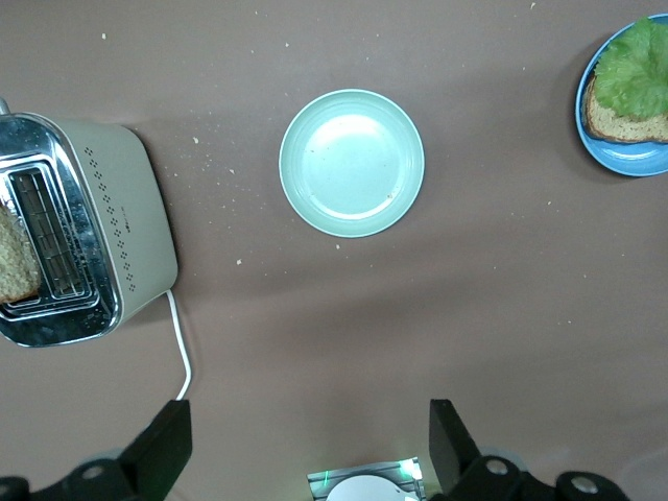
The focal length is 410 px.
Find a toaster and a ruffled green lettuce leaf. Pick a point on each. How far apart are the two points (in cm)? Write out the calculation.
Toaster: pixel (77, 180), depth ≈ 41.1 cm
Ruffled green lettuce leaf: pixel (631, 68), depth ≈ 51.3 cm
Gap across the image ≈ 66.3 cm
Depth gap = 51.3 - 41.1 = 10.2 cm
Straight-line distance = √(gap across the image² + depth gap²) = √(66.3² + 10.2²) = 67.1 cm
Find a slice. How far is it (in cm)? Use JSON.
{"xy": [19, 268], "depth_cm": 43.3}
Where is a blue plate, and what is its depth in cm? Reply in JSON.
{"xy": [639, 159], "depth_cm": 55.3}
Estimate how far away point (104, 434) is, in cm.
69.2
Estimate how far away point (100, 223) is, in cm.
43.0
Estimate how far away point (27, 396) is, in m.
0.68
